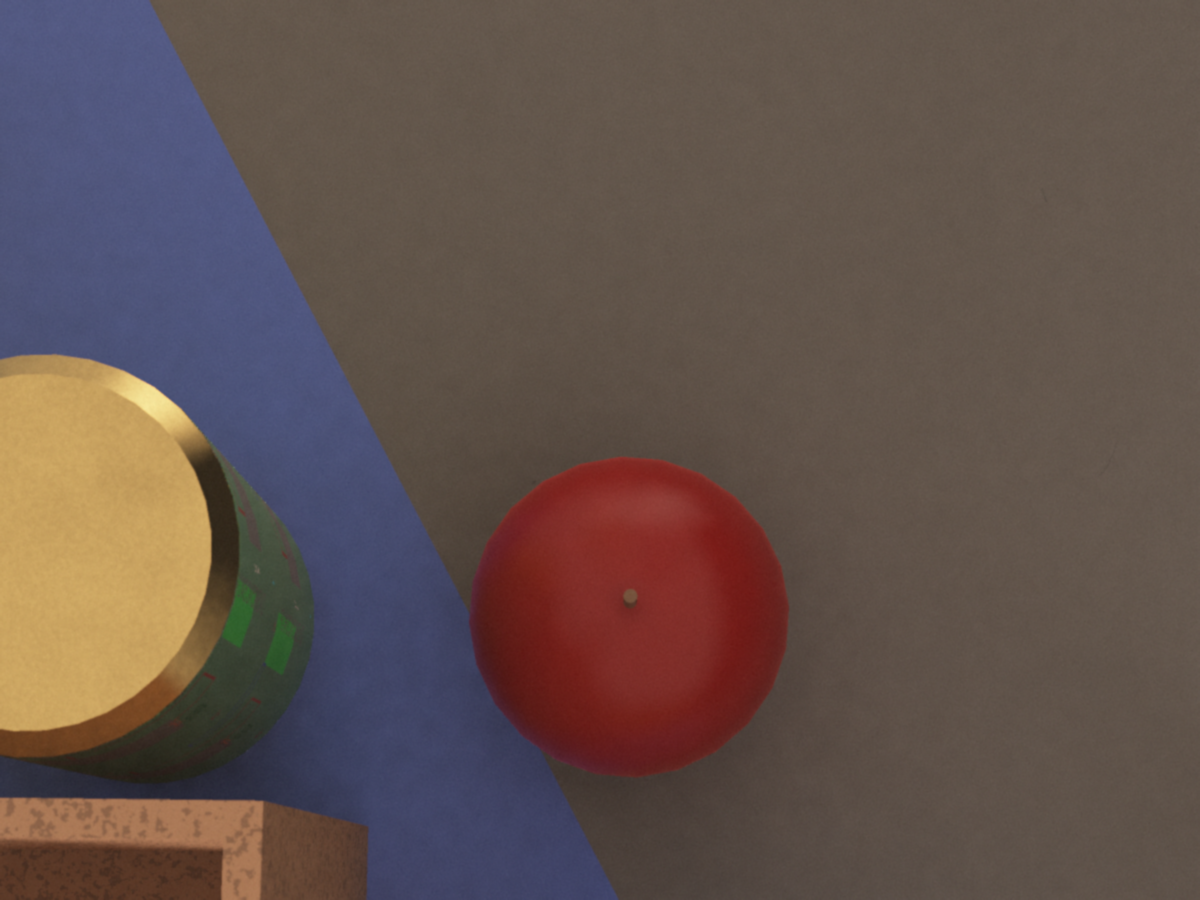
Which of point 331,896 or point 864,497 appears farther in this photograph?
point 864,497

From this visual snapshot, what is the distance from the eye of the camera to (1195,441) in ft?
1.852

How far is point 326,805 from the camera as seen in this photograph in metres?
0.553

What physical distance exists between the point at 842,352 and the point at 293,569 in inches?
4.95

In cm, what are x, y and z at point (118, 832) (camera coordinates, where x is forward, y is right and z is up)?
(38.4, -6.8, -5.4)

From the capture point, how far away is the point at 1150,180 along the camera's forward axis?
57.3 cm

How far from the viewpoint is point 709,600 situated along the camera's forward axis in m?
0.505

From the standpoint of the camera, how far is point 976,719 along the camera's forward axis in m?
0.556

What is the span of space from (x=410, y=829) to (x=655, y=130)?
0.155 meters

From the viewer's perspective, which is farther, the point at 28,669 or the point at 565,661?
the point at 565,661

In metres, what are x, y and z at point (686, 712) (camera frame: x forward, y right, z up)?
(0.507, 0.016, -0.049)

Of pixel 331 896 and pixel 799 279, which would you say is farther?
pixel 799 279

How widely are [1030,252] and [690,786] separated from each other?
13.2 cm

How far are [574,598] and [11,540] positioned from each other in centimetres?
11.2

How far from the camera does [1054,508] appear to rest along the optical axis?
0.562 metres

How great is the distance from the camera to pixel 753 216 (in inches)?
22.53

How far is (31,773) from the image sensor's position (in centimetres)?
55.4
